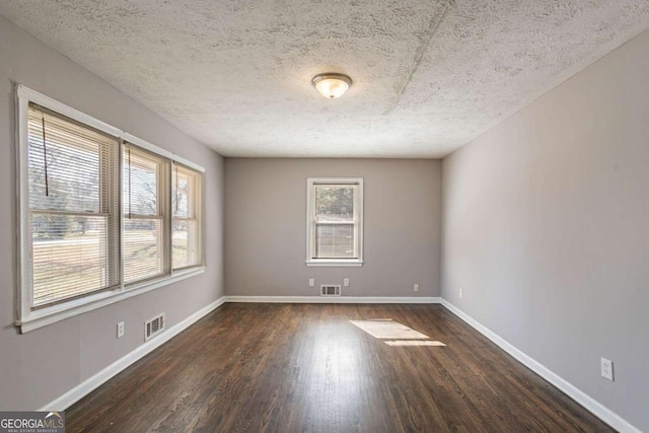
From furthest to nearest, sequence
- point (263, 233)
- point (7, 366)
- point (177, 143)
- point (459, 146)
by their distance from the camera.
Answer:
point (263, 233) > point (459, 146) > point (177, 143) > point (7, 366)

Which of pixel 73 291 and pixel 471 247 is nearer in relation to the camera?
pixel 73 291

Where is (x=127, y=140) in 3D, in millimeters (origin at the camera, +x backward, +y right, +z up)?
(-2975, -1786, 688)

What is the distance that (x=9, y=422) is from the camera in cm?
190

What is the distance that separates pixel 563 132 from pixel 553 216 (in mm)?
690

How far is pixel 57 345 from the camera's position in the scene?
2.24m

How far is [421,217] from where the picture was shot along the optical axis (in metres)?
5.65

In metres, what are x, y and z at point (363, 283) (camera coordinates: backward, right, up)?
(-5.62, 0.67, -1.14)

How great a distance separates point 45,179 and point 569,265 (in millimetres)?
3850

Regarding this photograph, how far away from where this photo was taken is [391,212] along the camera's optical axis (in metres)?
5.65

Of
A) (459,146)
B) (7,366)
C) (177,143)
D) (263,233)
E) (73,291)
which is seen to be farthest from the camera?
(263,233)

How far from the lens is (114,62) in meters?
2.40

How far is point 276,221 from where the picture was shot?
18.5 ft

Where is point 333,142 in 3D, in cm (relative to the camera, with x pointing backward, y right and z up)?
(-460, 12, 104)

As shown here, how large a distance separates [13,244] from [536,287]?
3928mm

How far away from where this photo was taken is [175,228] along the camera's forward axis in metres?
4.09

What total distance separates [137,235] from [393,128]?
3024 mm

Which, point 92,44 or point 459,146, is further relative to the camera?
point 459,146

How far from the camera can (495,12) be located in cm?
179

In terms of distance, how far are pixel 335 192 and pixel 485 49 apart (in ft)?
12.2

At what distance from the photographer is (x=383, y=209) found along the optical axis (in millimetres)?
5648

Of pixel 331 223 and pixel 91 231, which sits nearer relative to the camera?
pixel 91 231

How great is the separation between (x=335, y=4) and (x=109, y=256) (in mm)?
2610
